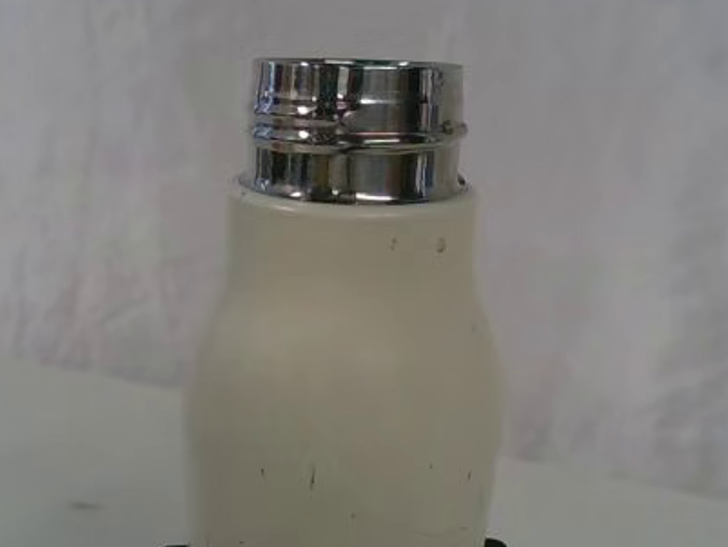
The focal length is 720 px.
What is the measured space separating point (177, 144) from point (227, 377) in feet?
1.518

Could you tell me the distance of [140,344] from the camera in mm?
602

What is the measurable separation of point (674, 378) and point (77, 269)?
47.8cm

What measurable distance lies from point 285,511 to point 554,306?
0.414 metres

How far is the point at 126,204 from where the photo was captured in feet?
1.896

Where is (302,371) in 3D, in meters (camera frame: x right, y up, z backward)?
(-0.011, -0.017, -0.121)

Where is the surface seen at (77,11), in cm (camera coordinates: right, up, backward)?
(-22.4, 20.3, -55.6)

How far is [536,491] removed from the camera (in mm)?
443

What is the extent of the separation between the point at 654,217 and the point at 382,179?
41.4cm

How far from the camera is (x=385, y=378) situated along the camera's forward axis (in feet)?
0.401

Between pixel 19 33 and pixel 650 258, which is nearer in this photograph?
pixel 650 258

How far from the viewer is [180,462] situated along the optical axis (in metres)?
0.431

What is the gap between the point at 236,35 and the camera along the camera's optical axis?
53.0 cm

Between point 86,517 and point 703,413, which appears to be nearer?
point 86,517

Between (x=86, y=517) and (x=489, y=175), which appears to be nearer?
(x=86, y=517)

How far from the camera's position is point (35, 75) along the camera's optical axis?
0.575m

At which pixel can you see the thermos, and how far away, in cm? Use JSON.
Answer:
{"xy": [344, 435], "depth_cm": 12.2}

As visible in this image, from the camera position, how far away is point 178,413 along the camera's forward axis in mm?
500
